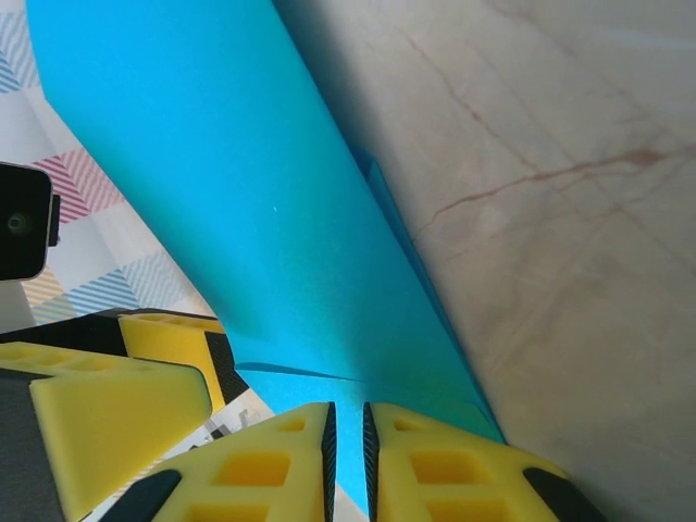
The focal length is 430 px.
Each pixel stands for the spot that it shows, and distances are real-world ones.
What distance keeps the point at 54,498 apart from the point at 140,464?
0.059ft

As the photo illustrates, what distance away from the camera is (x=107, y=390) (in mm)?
104

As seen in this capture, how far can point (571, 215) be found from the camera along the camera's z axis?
0.044 meters

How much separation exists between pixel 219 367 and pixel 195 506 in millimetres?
107

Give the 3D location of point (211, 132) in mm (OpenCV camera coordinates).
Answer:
(-25, -25, 82)

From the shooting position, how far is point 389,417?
0.080m

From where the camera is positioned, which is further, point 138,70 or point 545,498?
point 138,70

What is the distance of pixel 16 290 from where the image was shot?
16.7 cm

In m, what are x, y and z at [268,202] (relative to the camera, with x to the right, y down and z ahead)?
(-0.014, -0.011, 0.082)

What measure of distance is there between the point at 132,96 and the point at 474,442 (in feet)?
0.331

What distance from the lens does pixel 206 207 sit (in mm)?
101

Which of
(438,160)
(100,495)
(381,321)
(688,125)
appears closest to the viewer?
(688,125)

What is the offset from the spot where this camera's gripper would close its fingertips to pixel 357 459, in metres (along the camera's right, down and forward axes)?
(0.002, 0.017, 0.020)

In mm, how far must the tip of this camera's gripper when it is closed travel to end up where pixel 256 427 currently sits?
24

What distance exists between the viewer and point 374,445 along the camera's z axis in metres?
0.074

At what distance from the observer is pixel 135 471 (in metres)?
0.105

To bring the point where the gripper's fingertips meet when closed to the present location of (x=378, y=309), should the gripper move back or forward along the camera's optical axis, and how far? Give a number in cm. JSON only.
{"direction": "back", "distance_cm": 1.8}

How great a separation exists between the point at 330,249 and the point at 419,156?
2.6 centimetres

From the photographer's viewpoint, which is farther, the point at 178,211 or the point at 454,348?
the point at 178,211

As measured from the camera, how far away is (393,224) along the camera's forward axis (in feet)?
0.214

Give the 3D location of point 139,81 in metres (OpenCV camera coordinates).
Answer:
(-0.043, -0.039, 0.090)

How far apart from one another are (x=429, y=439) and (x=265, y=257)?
0.049 meters

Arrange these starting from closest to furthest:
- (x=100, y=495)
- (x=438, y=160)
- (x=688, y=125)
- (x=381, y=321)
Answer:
1. (x=688, y=125)
2. (x=438, y=160)
3. (x=381, y=321)
4. (x=100, y=495)

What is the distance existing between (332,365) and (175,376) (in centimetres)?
4.6

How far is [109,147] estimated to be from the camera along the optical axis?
122mm

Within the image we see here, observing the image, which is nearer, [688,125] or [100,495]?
[688,125]

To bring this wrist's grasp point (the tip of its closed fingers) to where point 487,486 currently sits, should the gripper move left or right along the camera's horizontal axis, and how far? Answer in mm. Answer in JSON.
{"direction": "right", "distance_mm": 19}
